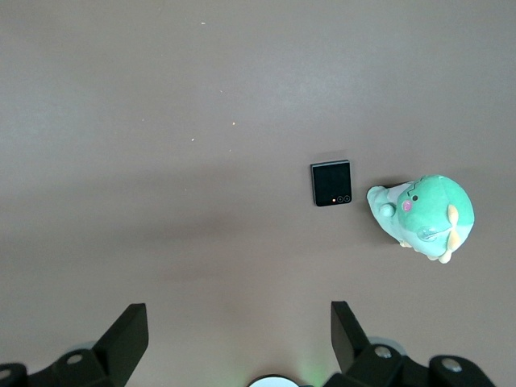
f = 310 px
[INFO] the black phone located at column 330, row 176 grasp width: 2.8 inches
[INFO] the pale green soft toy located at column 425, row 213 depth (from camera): 17.6 inches
